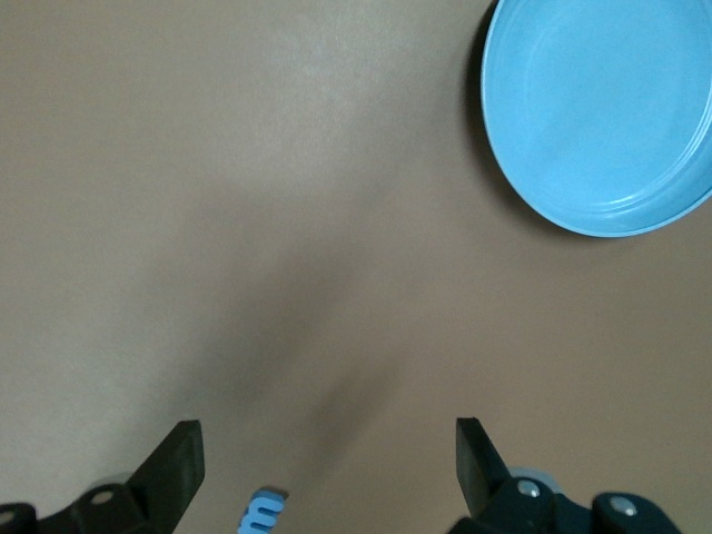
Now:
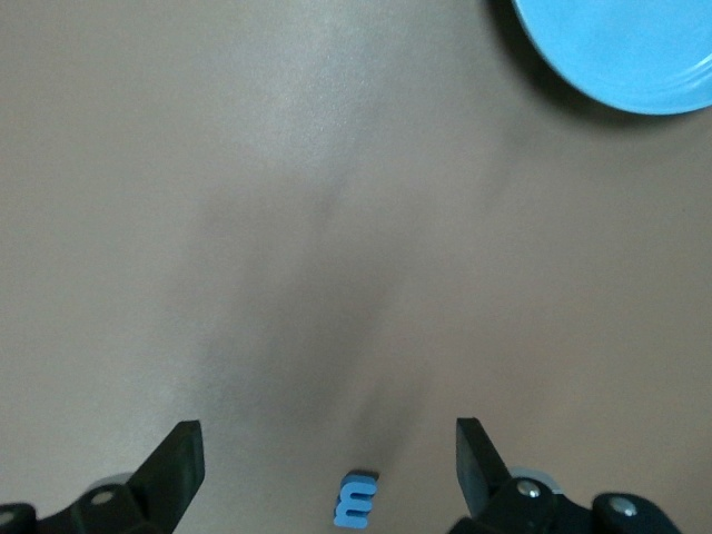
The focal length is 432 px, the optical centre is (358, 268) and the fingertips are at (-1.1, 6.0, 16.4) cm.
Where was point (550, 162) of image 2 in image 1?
[492, 251]
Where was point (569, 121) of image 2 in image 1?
[512, 220]
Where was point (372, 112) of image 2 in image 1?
[347, 177]
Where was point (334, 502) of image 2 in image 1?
[241, 513]
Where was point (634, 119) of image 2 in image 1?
[565, 231]
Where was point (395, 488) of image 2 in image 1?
[306, 506]
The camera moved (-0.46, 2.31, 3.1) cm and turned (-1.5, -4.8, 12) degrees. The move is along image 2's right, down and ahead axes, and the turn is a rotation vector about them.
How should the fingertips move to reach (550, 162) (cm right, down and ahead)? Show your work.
Match in image 1: (492, 251)
Lens distortion: small
Without the rotation = (492, 251) rotated by (1.5, 4.8, -12) degrees = (525, 207)
Disparity in y = 207 - 162 = 45 px
Pixels from centre = 207 - 268 = -61 px
Depth = (focal length * move down - pixels from centre * move ahead) / disparity = (432 * 2.31 - (-61) * 3.1) / 45 = (997.92 - (-189.1)) / 45 = 1187.02 / 45 = 26.4 cm
Right of the camera = (x - centre x) * depth / focal length = (550 - 358) * 26.4 / 432 = 11.7 cm
Down from the camera = (y - centre y) * depth / focal length = (162 - 268) * 26.4 / 432 = -6.5 cm
From the fingertips = (right, down, depth) - fingertips = (11.7, -6.5, 26.4) - (-1.1, 6.0, 16.4) = (12.8, -12.5, 10.0) cm
Is that point where the fingertips would close? no
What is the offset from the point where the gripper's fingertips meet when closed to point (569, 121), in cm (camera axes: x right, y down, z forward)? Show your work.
Match in image 1: (512, 220)
Lens distortion: small
Without the rotation = (512, 220) rotated by (1.5, 4.8, -12) degrees = (539, 171)
Disparity in y = 171 - 121 = 50 px
Pixels from centre = 171 - 268 = -97 px
Depth = (focal length * move down - pixels from centre * move ahead) / disparity = (432 * 2.31 - (-97) * 3.1) / 50 = (997.92 - (-300.7)) / 50 = 1298.62 / 50 = 26.0 cm
Right of the camera ~ 12.8 cm
Down from the camera ~ -9.0 cm
From the fingertips = (right, down, depth) - fingertips = (12.8, -9.0, 26.0) - (-1.1, 6.0, 16.4) = (13.9, -15.0, 9.6) cm
Is that point where the fingertips would close? no
